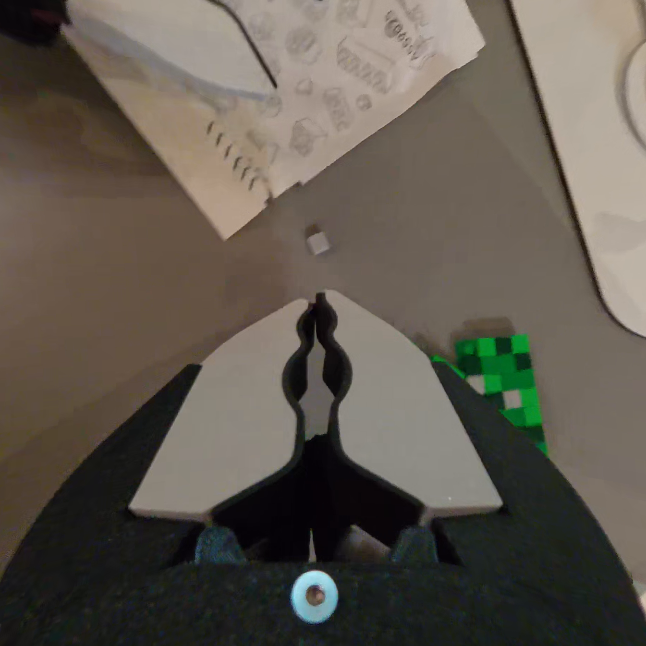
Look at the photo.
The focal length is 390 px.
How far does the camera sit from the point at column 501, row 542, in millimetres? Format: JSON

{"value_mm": 59}

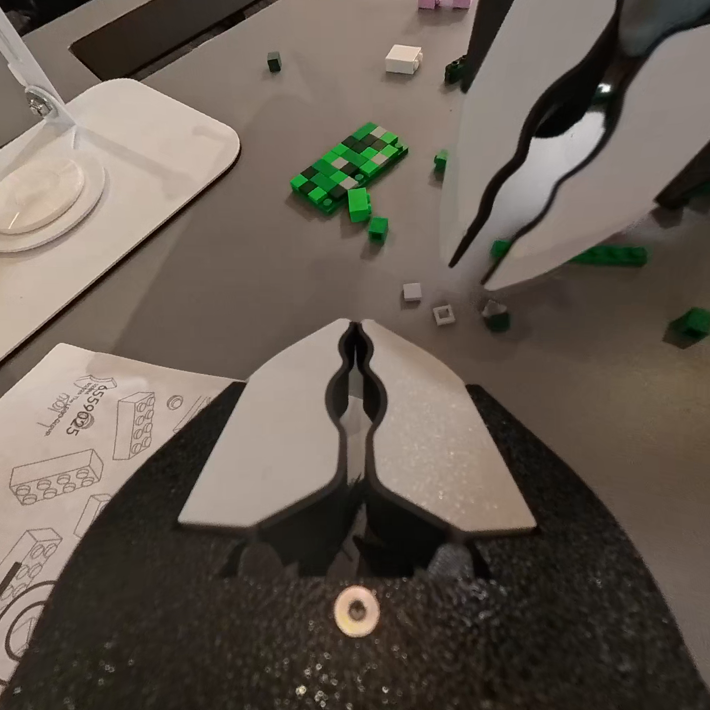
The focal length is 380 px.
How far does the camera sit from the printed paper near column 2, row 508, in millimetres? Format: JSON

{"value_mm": 141}

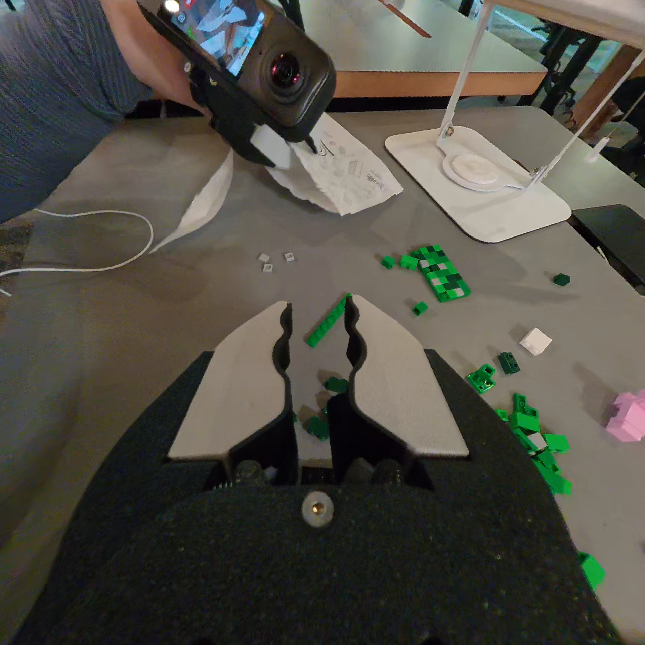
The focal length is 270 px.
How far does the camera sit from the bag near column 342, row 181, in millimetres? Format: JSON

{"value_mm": 299}

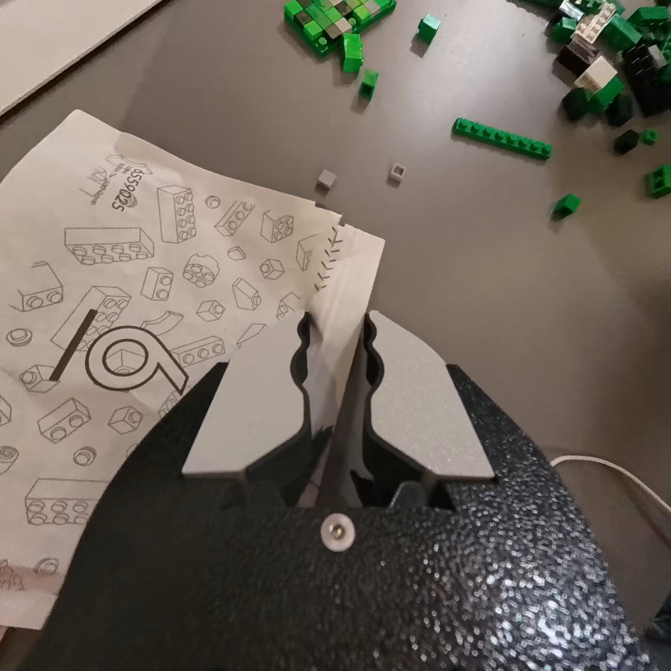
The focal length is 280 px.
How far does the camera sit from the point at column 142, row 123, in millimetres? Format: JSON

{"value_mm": 147}

